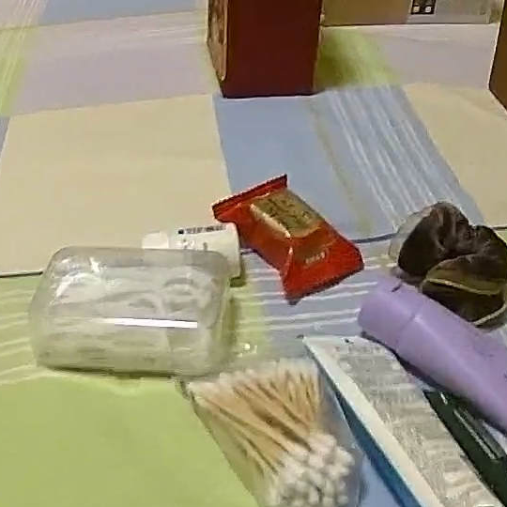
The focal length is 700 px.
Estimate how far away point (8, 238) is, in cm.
37.3
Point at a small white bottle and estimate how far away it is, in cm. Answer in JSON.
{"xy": [188, 238], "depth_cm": 33.8}
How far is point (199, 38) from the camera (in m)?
0.552
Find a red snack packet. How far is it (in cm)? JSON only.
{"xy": [288, 232], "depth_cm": 34.1}
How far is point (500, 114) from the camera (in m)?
0.482
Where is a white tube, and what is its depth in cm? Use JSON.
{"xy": [401, 440], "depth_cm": 25.7}
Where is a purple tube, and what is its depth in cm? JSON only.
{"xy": [470, 368], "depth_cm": 29.1}
